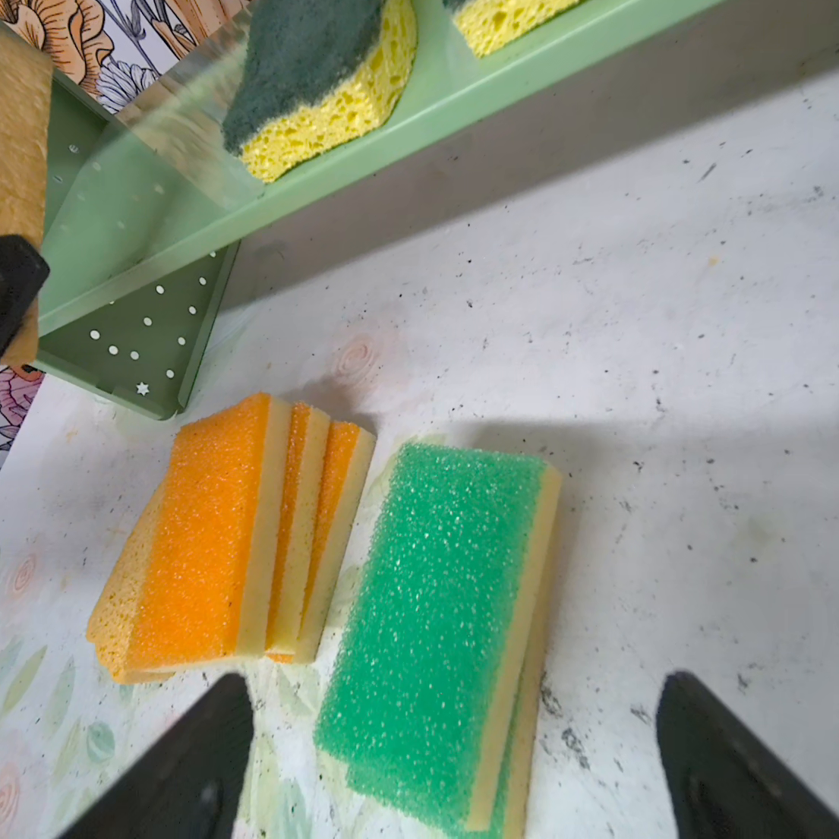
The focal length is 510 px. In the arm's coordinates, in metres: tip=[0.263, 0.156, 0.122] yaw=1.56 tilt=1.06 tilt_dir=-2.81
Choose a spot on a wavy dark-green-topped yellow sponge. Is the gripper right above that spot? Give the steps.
Wavy dark-green-topped yellow sponge: at (334, 27)
Where the gripper would land: (619, 702)
Offset right in the picture ≈ -0.021 m
Offset up in the picture ≈ 0.180 m
Picture right, in the arm's axes = (cos(yaw), sin(yaw)) = (cos(1.56), sin(1.56)) = (0.011, 1.000)
Picture up, in the arm's axes = (-sin(yaw), cos(yaw)) = (-1.000, 0.011)
Move = offset right × picture right + offset up × picture up = -0.021 × (0.011, 1.000) + 0.180 × (-1.000, 0.011) = (-0.180, -0.019) m
Goal = tip + move = (0.263, 0.156) + (-0.180, -0.019) = (0.083, 0.137) m
Length of the move = √((-0.180)² + (-0.019)²) = 0.181 m
Lined up (within 0.02 m)? 0.181 ≥ 0.02, so no
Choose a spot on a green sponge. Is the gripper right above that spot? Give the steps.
Green sponge: at (430, 660)
Where the gripper would land: (619, 702)
Offset right in the picture ≈ -0.052 m
Offset up in the picture ≈ 0.013 m
Picture right, in the arm's axes = (cos(yaw), sin(yaw)) = (cos(1.56), sin(1.56)) = (0.011, 1.000)
Picture up, in the arm's axes = (-sin(yaw), cos(yaw)) = (-1.000, 0.011)
Move = offset right × picture right + offset up × picture up = -0.052 × (0.011, 1.000) + 0.013 × (-1.000, 0.011) = (-0.014, -0.052) m
Goal = tip + move = (0.263, 0.156) + (-0.014, -0.052) = (0.249, 0.104) m
Length of the move = √((-0.014)² + (-0.052)²) = 0.054 m
Lined up (within 0.02 m)? 0.054 ≥ 0.02, so no
